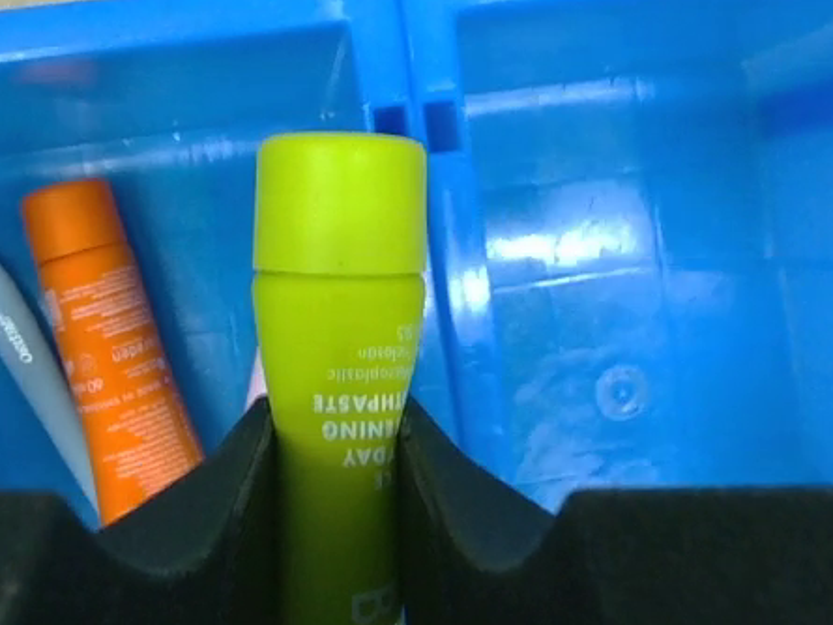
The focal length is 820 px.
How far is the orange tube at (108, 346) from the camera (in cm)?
24.4
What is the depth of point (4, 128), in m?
0.232
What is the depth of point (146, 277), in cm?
27.5
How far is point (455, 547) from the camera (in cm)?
7.5
